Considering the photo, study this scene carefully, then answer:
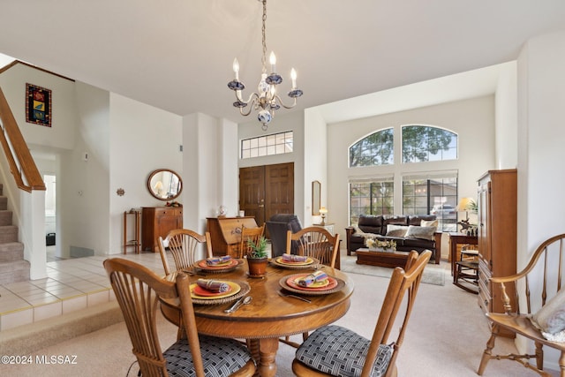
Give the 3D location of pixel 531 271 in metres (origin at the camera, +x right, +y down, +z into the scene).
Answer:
(1.85, 0.61, 2.11)

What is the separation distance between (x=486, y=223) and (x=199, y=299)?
285cm

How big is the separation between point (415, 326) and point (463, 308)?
879 mm

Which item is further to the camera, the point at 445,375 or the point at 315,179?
the point at 315,179

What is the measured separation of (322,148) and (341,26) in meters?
5.69

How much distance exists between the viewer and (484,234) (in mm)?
2959

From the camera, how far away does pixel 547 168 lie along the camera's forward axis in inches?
81.7

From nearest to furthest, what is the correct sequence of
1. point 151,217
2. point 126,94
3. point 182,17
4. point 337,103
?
point 182,17, point 126,94, point 151,217, point 337,103

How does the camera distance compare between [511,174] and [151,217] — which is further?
[151,217]

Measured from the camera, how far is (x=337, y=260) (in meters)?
4.28

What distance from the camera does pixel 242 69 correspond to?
2.63 m

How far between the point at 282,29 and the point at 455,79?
4.96 m

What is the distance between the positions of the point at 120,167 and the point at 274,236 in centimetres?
372

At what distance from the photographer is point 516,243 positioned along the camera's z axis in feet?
8.15

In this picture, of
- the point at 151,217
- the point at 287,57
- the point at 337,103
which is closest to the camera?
the point at 287,57

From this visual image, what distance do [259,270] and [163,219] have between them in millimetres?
4768

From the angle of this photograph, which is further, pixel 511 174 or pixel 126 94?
pixel 126 94

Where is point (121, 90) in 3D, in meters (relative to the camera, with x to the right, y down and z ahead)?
(-1.74, -1.06, 3.07)

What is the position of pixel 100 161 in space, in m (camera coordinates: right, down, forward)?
(-3.66, -0.55, 5.72)

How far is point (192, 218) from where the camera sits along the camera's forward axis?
389 cm

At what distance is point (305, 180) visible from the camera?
667cm

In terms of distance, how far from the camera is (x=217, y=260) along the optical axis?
6.51 ft

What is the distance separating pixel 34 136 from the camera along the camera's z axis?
562 cm
